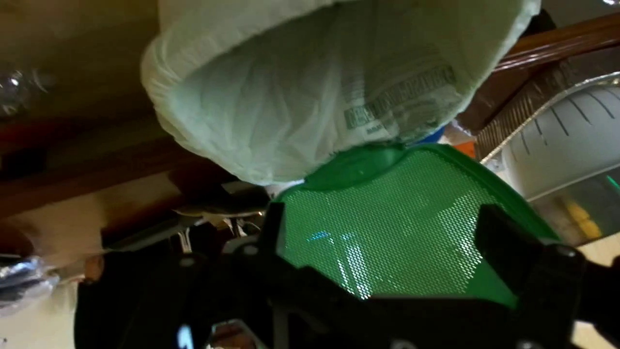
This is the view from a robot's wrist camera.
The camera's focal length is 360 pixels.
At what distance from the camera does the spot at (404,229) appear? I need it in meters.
Depth: 0.347 meters.

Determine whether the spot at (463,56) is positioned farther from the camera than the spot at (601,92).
no

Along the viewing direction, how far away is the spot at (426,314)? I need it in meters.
0.089 meters or so.

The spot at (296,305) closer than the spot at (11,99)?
yes

